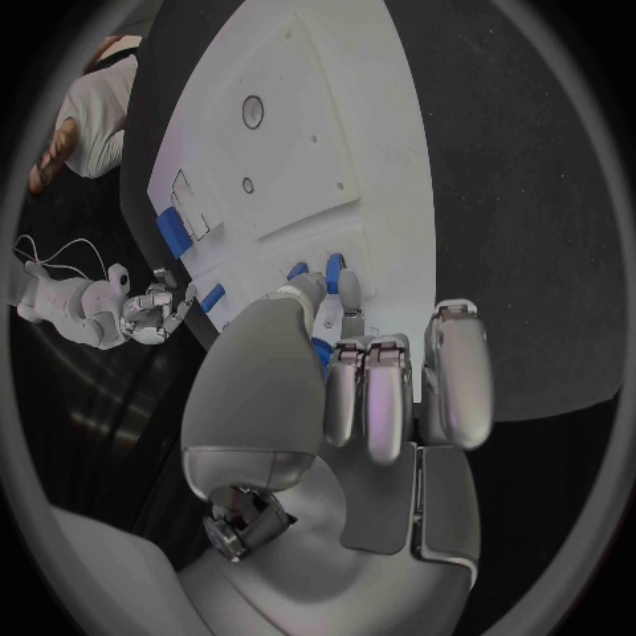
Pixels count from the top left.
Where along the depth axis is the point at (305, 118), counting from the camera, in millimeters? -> I'd estimate 88mm.
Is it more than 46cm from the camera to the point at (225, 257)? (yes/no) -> no
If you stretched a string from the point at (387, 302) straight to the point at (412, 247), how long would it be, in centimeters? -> I get 4.9cm.
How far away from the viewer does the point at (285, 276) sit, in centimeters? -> 17.6cm or so.
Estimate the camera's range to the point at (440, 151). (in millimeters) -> I'd say 78mm.
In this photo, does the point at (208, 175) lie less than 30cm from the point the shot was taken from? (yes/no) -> yes
